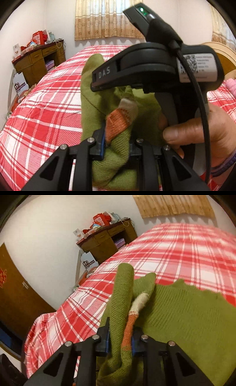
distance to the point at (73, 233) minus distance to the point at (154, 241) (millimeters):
971
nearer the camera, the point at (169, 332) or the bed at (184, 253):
point at (169, 332)
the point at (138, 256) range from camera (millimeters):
294
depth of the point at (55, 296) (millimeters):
1408
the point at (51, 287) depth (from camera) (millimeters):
1317
